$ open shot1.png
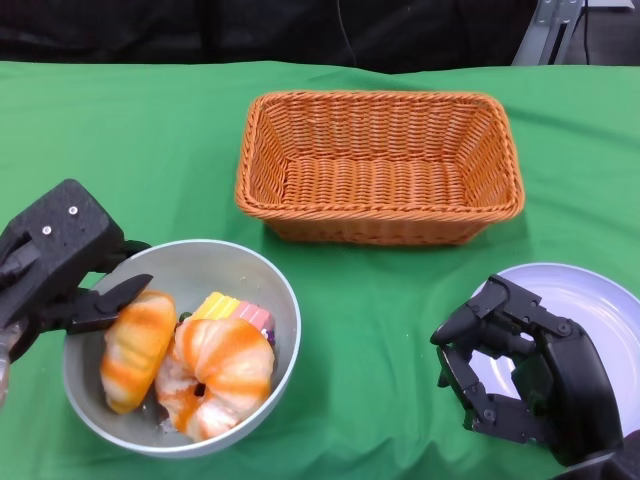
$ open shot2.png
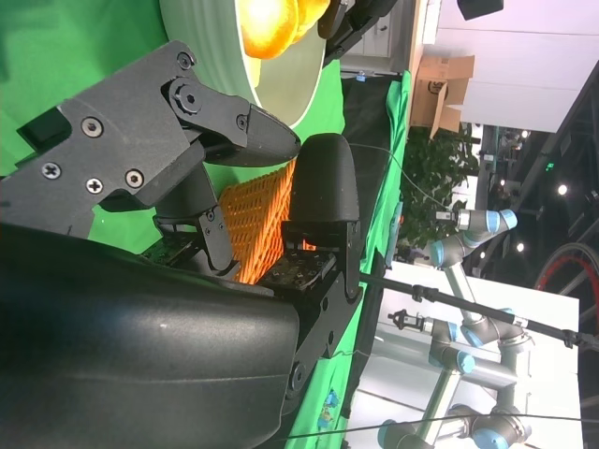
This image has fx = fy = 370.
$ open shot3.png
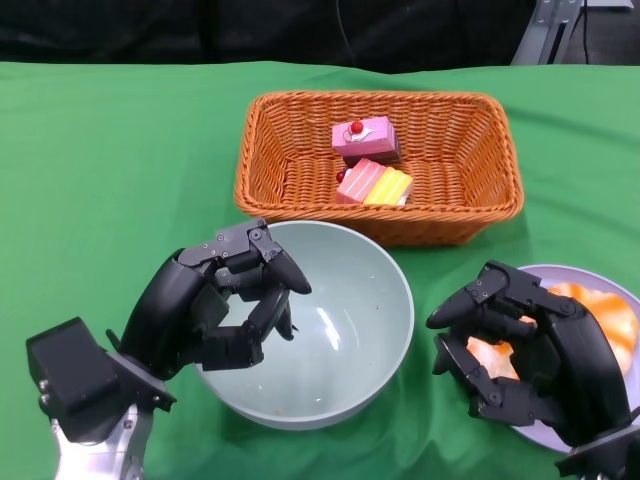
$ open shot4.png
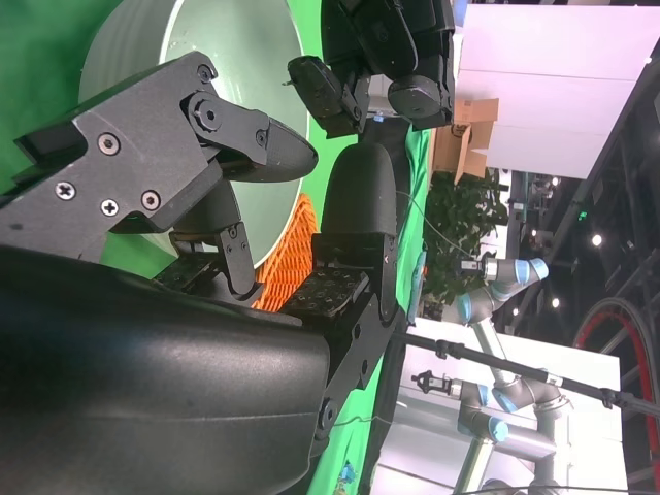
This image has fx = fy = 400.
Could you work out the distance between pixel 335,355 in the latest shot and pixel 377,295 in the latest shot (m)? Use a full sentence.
distance from pixel 335,355 in the latest shot to pixel 377,295 in the latest shot is roughly 0.03 meters
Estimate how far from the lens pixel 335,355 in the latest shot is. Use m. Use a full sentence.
The estimated depth of pixel 335,355 in the latest shot from the camera is 0.12 meters.
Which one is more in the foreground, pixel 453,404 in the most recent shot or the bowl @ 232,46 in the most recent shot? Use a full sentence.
Measured from the camera, the closer of pixel 453,404 in the most recent shot and the bowl @ 232,46 in the most recent shot is the bowl @ 232,46 in the most recent shot.
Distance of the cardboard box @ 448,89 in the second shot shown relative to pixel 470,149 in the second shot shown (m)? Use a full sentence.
Measured point to point, pixel 470,149 in the second shot shown and the cardboard box @ 448,89 in the second shot shown are 2.34 meters apart.
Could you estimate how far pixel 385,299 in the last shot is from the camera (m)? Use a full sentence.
Along the camera's viewing axis, pixel 385,299 in the last shot is 0.15 meters out.
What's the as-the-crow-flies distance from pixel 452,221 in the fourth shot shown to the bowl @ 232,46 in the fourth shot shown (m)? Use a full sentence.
The vector from pixel 452,221 in the fourth shot shown to the bowl @ 232,46 in the fourth shot shown has a length of 4.09 meters.
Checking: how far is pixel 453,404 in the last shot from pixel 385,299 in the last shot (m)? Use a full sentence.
The direct distance between pixel 453,404 in the last shot and pixel 385,299 in the last shot works out to 1.51 meters.
